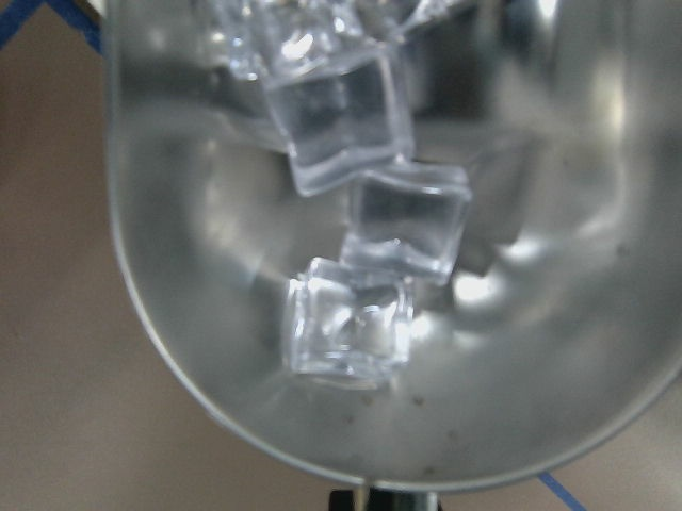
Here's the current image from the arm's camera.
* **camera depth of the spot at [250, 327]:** 18.2 centimetres.
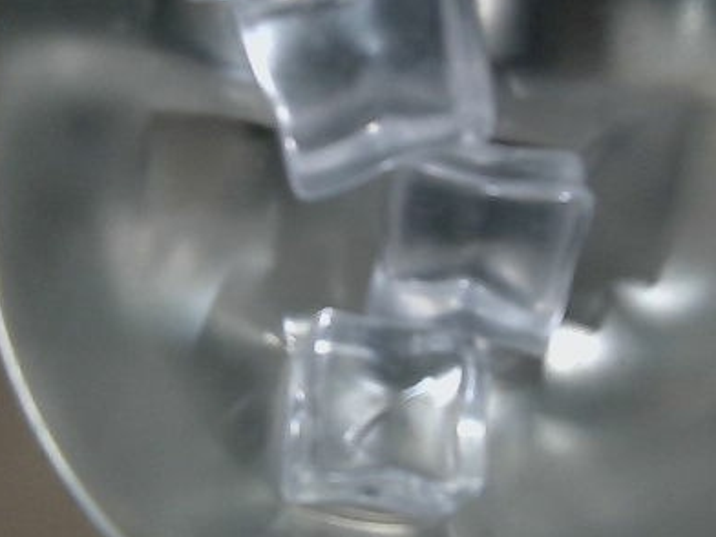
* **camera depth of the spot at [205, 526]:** 15.2 centimetres.
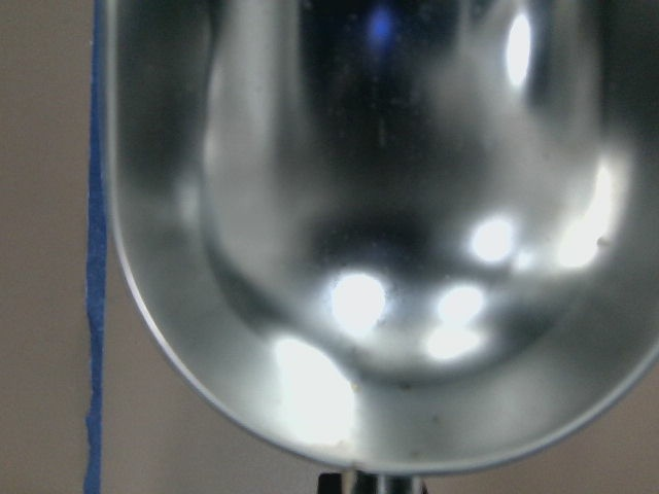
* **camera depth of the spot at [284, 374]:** 14.9 centimetres.
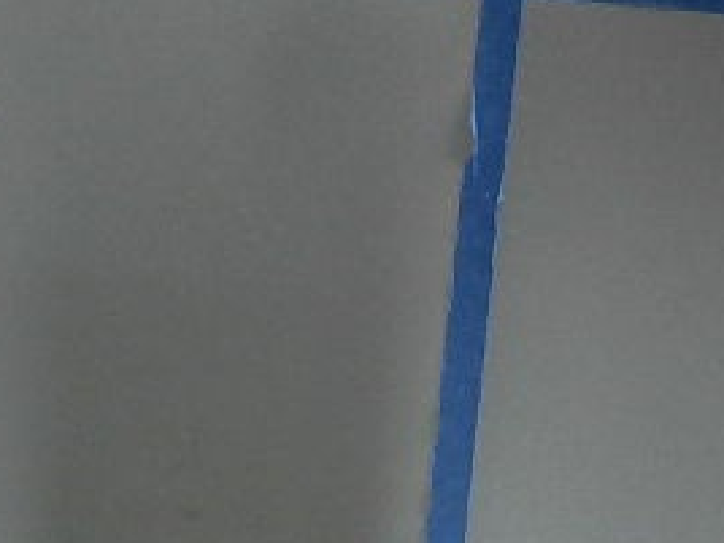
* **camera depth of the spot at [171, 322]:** 31.3 centimetres.
